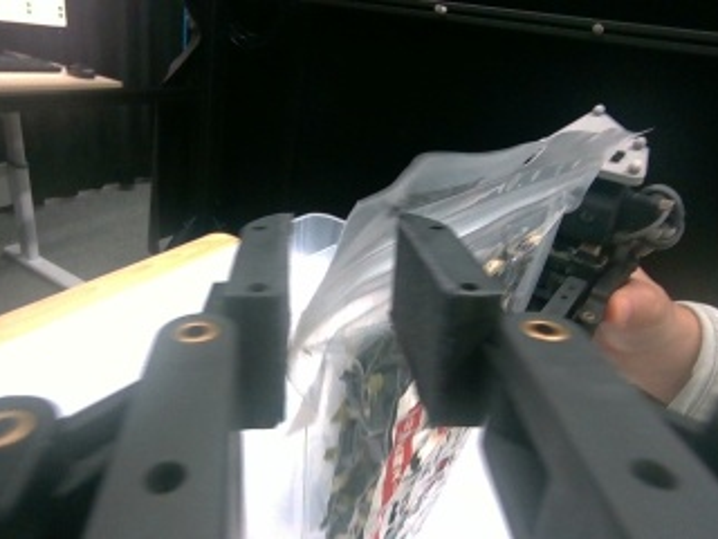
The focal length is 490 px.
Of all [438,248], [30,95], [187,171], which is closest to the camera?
[438,248]

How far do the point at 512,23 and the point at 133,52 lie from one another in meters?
2.006

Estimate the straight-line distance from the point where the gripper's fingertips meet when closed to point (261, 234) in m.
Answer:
0.017

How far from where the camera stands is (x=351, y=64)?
1.225 m

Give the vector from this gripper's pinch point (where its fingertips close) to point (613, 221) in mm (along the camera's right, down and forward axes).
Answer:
(139, -21, 161)

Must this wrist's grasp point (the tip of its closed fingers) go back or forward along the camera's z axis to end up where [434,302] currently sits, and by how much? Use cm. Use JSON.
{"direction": "back", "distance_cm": 2.0}

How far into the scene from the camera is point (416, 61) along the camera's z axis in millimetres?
1141

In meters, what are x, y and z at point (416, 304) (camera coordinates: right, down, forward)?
(0.011, 0.007, 0.098)

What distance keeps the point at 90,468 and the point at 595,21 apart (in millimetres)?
1092

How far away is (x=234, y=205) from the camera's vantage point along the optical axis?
5.144 ft

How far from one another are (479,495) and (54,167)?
2.510 metres

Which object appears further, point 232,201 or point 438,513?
point 232,201

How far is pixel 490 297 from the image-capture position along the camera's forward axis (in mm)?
83

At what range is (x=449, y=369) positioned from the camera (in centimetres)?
8.7

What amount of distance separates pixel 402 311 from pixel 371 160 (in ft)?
3.953

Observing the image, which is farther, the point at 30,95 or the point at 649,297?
the point at 30,95

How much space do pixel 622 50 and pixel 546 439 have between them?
108.8cm

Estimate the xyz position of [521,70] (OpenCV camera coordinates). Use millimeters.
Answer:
(334, -411, 1041)

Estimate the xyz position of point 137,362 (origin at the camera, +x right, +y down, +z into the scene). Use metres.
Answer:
(-0.210, 0.088, 0.444)

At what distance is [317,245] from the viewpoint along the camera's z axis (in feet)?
2.018

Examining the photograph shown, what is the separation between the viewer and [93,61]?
213.7cm

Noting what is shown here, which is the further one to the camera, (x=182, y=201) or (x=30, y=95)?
(x=182, y=201)

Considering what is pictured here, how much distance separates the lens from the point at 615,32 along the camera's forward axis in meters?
0.916

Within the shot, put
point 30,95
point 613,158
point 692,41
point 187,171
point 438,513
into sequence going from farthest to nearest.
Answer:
point 187,171
point 30,95
point 692,41
point 438,513
point 613,158

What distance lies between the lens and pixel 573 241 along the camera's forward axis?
286 millimetres

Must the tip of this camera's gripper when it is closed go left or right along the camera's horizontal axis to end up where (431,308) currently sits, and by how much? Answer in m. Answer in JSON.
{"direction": "right", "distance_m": 0.019}

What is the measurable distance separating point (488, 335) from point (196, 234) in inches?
63.13
